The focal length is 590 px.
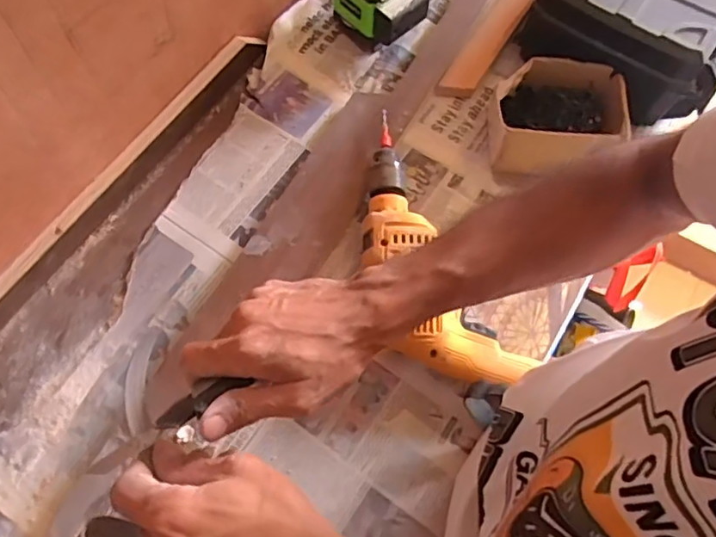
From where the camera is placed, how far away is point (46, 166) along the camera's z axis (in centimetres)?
57.9

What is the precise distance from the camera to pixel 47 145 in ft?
1.84

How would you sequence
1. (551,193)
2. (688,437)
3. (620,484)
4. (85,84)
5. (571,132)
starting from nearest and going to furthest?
(688,437), (620,484), (551,193), (85,84), (571,132)

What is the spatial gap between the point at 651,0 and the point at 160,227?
603 millimetres

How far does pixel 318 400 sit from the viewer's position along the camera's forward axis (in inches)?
15.01

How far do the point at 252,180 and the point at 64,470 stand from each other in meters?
0.36

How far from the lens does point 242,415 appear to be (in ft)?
1.23

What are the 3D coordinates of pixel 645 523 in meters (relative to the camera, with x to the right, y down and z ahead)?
(0.125, 0.111, 0.265)

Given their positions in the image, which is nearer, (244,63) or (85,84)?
(85,84)

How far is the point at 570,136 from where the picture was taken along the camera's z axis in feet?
2.08

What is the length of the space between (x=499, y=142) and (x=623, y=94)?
0.16 m

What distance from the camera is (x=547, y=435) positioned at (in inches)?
16.43

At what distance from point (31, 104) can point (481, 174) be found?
0.48 metres

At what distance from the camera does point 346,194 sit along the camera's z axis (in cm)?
67.0

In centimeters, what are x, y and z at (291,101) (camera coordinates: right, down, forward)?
(-8.5, -21.4, 73.7)

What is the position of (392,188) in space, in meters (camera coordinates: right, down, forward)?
(0.038, -0.088, 0.638)

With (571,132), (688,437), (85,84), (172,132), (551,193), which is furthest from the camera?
(172,132)

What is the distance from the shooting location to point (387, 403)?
606mm

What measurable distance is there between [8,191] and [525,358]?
532 millimetres

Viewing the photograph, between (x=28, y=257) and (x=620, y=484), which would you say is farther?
(x=28, y=257)

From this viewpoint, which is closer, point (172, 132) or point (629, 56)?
point (629, 56)

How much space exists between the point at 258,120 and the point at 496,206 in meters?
0.40

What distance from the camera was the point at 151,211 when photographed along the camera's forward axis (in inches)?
27.88
